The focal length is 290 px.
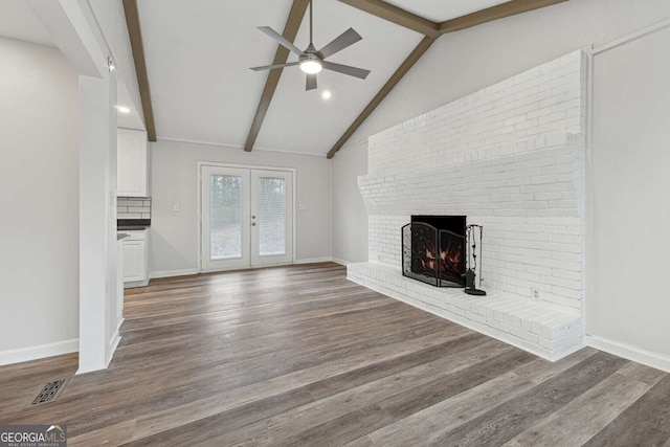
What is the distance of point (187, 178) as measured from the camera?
5.57m

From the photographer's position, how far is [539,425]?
1.59 metres

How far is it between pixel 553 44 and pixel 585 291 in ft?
7.67

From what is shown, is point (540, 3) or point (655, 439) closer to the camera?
point (655, 439)

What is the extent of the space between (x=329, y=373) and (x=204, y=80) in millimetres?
4217

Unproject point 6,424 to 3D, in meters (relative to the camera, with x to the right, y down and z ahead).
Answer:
(-1.83, 1.12, 1.60)

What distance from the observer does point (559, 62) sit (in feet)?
8.58

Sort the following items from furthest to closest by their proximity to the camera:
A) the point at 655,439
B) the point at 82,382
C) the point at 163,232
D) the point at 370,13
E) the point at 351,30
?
the point at 163,232 → the point at 370,13 → the point at 351,30 → the point at 82,382 → the point at 655,439

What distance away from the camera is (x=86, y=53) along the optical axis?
74.5 inches

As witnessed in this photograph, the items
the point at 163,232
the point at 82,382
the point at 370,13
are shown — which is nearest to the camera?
the point at 82,382

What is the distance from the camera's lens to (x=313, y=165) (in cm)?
676

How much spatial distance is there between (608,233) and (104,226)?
4061mm

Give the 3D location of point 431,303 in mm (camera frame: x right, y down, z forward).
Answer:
(1148, 944, 3400)

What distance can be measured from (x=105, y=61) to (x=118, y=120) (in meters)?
2.39

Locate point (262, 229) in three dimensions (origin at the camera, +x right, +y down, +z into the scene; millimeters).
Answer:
(-1585, 137, 6246)

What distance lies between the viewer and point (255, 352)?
2447 mm

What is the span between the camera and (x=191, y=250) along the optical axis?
18.4 ft

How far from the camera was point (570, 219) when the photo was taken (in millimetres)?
2605

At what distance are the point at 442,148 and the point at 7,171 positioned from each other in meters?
4.35

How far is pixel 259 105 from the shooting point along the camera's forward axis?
15.6ft

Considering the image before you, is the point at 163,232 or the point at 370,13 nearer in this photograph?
the point at 370,13

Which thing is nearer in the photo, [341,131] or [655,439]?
[655,439]

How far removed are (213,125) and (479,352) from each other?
5.27 metres
